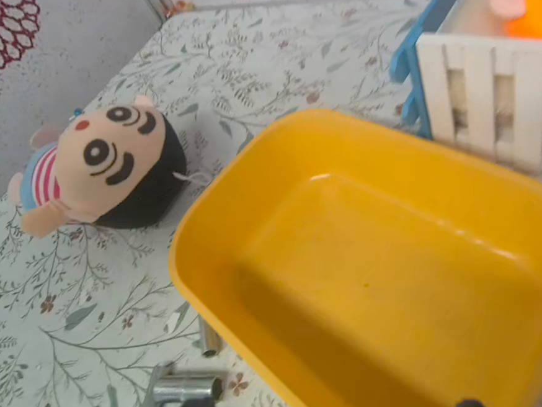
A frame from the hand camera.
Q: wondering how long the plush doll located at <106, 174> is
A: 18.5 cm.
